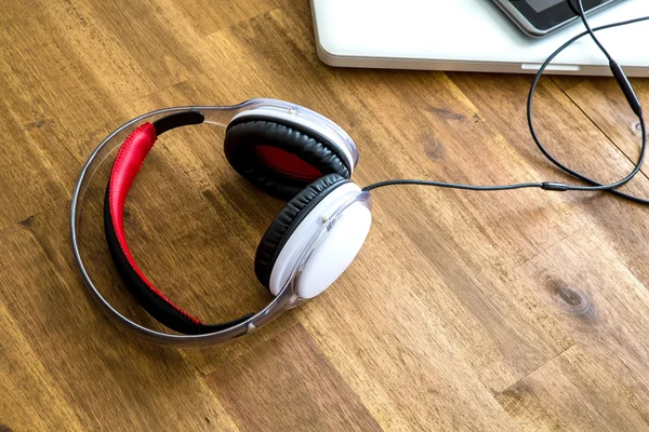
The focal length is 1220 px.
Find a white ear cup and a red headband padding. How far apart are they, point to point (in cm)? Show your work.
White ear cup: pixel (327, 246), depth ≈ 72.0 cm
Red headband padding: pixel (121, 246), depth ≈ 73.7 cm
Offset across the image ≈ 12.4 cm
Depth offset = 73.7 − 72.0 = 1.7 cm
Distance = √(offset across the image² + depth offset²) = √(12.4² + 1.7²) = 12.5 cm
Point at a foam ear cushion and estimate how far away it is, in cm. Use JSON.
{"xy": [281, 156], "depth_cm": 77.8}
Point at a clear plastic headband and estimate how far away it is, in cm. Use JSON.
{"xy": [211, 119], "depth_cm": 79.9}
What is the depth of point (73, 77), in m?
0.835
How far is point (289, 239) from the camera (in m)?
0.714
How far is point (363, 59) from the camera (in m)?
0.853
